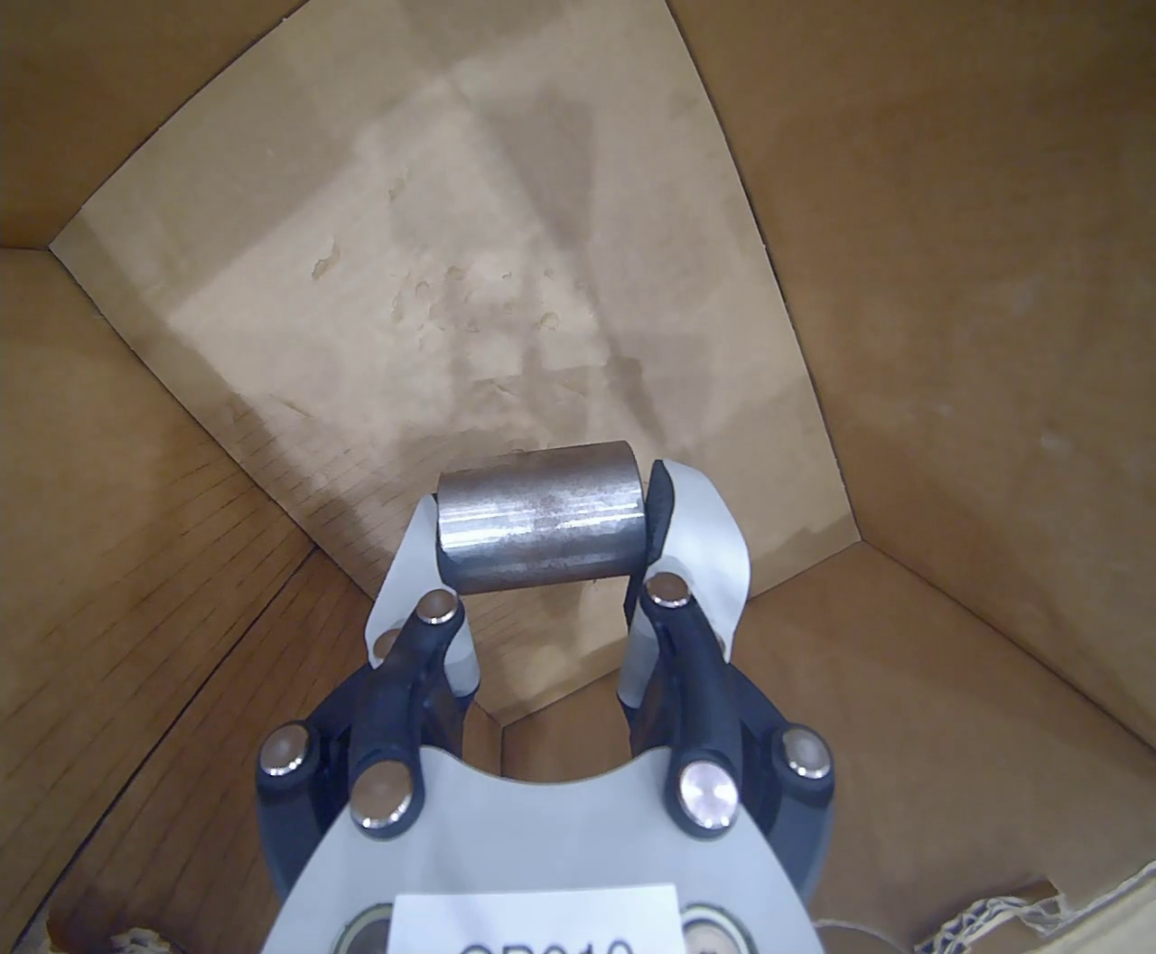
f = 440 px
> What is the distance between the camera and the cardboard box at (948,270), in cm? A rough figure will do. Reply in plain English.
The cardboard box at (948,270) lies at roughly 10 cm from the camera.
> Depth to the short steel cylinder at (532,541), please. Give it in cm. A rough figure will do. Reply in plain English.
From the lens, the short steel cylinder at (532,541) is about 10 cm away.
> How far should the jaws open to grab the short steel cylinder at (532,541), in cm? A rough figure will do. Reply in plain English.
The real-world width of the short steel cylinder at (532,541) is close to 3 cm.
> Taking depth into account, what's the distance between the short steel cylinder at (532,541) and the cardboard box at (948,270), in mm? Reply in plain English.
The distance of the short steel cylinder at (532,541) from the cardboard box at (948,270) is about 118 mm.
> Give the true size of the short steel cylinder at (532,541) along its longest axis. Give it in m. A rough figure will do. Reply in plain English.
The span of the short steel cylinder at (532,541) along its longest direction is 0.05 m.
